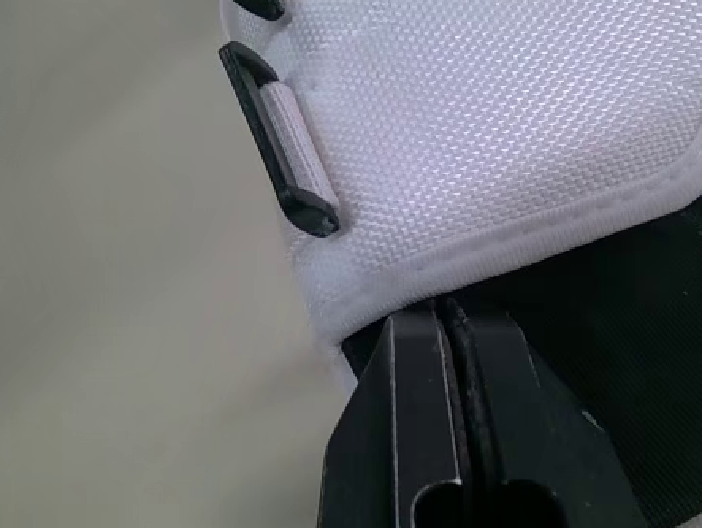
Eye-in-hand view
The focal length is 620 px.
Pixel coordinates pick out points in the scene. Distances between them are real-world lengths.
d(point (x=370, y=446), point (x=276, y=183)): 43 millimeters
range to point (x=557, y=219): 88 millimeters
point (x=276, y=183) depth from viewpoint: 91 millimeters
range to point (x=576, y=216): 88 millimeters
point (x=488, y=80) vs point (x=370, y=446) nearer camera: point (x=370, y=446)
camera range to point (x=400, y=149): 96 millimeters
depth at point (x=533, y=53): 97 millimeters
